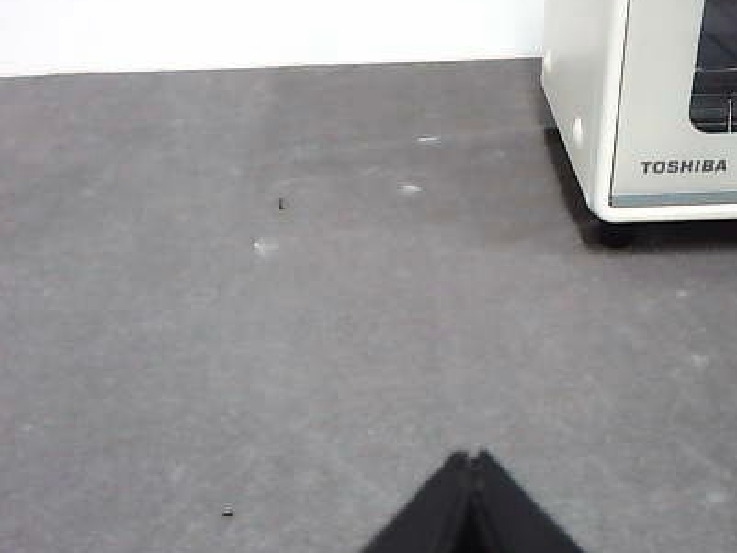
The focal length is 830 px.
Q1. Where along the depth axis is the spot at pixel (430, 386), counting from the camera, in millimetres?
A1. 333 millimetres

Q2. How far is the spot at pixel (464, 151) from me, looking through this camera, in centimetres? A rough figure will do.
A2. 54 centimetres

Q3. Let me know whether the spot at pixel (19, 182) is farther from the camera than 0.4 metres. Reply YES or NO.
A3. YES

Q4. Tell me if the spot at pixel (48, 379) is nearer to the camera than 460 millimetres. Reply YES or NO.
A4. YES

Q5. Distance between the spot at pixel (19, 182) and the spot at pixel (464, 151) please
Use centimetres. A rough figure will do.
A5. 27 centimetres

